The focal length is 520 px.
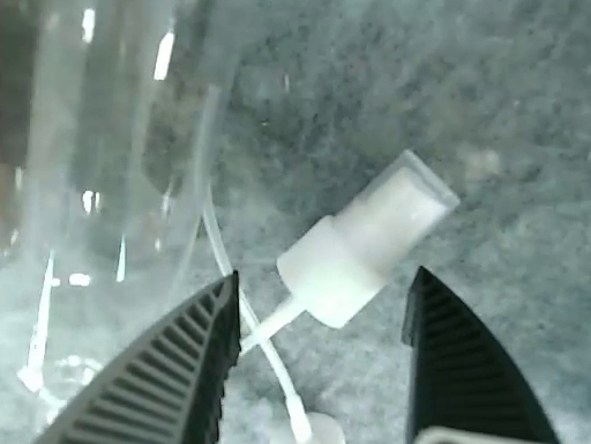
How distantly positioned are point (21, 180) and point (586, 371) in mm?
165

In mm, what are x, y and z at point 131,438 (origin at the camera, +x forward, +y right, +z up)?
(83, -26, -35)

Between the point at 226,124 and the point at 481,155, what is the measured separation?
2.43 inches

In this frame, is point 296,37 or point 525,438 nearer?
point 525,438

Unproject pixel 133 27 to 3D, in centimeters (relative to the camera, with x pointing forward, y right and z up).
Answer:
(11.4, -3.5, 4.2)

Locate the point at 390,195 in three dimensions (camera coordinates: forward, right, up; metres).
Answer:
(0.119, 0.022, 0.006)

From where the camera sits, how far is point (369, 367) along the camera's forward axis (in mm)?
154

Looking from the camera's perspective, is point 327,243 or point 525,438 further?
point 327,243

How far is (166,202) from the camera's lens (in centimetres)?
13.1

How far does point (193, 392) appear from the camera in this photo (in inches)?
3.68

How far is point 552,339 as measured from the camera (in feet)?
0.49

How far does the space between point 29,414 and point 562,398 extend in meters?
0.17

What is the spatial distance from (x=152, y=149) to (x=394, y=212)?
0.06m

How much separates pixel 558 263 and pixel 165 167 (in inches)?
4.15

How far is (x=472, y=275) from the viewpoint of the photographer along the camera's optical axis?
0.14 meters

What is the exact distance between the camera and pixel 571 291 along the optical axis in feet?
0.47

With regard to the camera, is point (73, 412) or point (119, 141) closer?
point (73, 412)

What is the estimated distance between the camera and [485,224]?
5.30 inches

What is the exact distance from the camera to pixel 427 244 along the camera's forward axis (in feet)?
0.45

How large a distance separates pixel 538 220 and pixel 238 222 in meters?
0.08

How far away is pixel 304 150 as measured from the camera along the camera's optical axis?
12.6 centimetres
